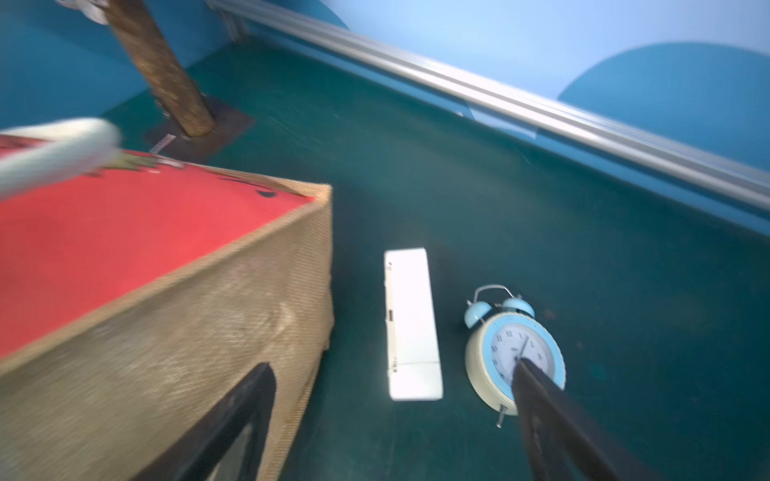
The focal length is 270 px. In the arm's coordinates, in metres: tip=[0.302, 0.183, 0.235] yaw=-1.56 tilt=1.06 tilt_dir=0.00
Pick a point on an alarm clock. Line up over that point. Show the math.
Alarm clock: pixel (499, 346)
Spot straight below the gripper: (380, 415)
Error right in the image ~ 0.121 m
Error up in the image ~ 0.056 m
Image right, in the arm's axes = (cos(yaw), sin(yaw)) = (cos(-1.56), sin(-1.56)) = (0.011, -1.000)
Image up, in the arm's axes = (-sin(yaw), cos(yaw)) = (1.000, 0.011)
Move = error right * image right + error up * image up = 0.121 * (0.011, -1.000) + 0.056 * (1.000, 0.011) = (0.057, -0.120) m
Goal = tip + move = (0.302, 0.183) + (0.057, -0.120) = (0.359, 0.063) m
Distance to move = sqrt(0.057**2 + (-0.120)**2) = 0.133 m
Lined up before the move (within 0.02 m)? 0.133 >= 0.02, so no
